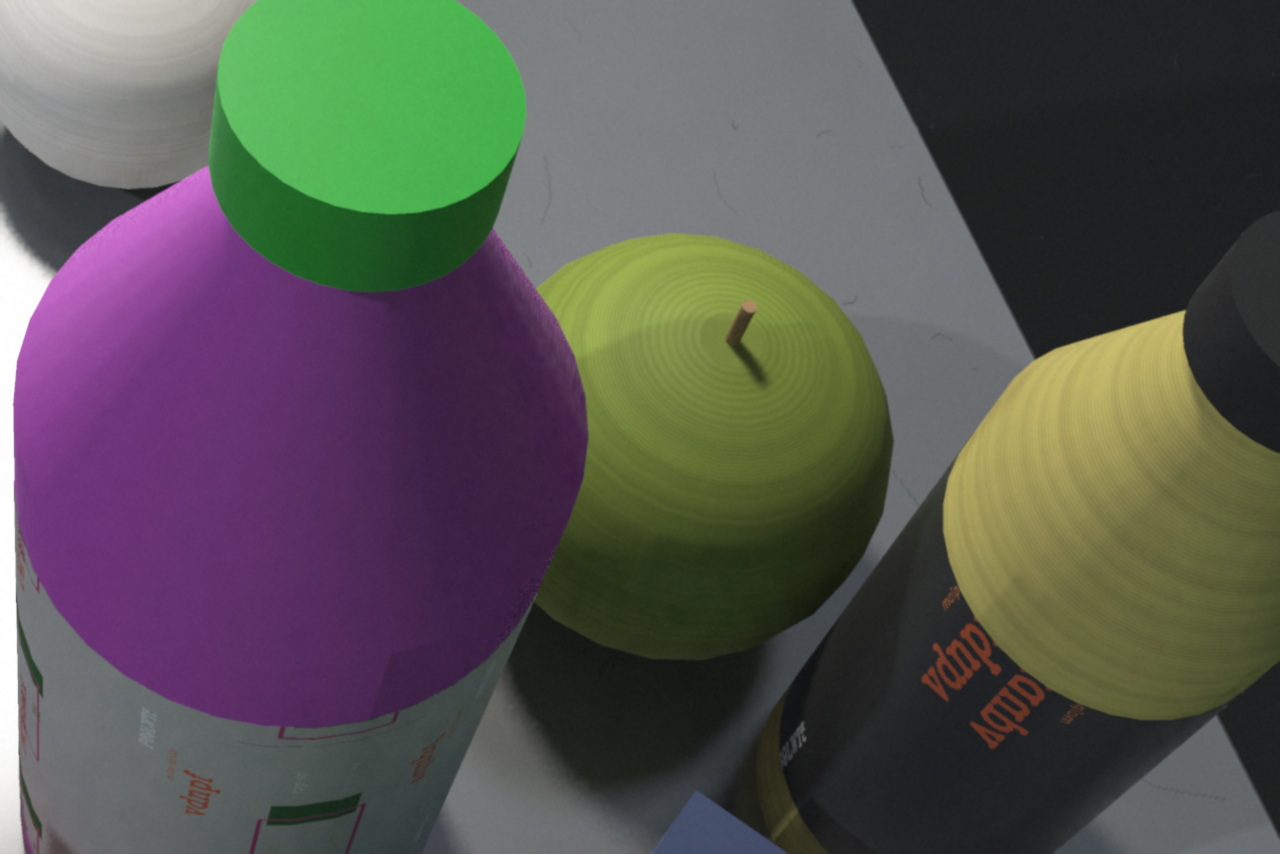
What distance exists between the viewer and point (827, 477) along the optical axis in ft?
1.15

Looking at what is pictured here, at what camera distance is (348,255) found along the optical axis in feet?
0.66

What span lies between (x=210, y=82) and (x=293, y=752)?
0.17 metres

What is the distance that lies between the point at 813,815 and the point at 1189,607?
106 millimetres

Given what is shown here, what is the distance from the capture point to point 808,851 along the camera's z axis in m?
0.37

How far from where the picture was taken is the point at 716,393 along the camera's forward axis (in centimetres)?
34.6

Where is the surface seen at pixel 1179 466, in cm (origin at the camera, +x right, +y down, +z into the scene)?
(7.0, 0.5, 27.2)

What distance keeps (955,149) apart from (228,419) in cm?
148.2

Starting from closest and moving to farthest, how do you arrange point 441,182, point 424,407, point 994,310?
1. point 441,182
2. point 424,407
3. point 994,310

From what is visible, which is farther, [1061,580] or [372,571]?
[1061,580]

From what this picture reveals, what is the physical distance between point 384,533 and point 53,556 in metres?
0.04

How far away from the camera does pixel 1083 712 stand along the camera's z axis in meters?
0.30

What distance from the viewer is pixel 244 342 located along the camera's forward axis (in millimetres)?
217

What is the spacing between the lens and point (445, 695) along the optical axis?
260mm

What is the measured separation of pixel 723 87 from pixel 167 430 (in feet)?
0.89

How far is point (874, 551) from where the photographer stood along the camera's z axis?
1.382ft

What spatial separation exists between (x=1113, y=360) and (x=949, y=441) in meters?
0.16

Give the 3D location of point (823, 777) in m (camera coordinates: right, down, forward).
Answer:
(0.031, 0.060, 0.359)

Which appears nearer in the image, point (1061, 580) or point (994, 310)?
point (1061, 580)

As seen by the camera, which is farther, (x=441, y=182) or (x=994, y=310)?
(x=994, y=310)

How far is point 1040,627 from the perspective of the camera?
11.48 inches

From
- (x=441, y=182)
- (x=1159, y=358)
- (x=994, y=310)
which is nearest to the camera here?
(x=441, y=182)

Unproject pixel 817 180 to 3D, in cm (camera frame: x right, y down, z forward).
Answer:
(4.0, -5.5, 46.8)
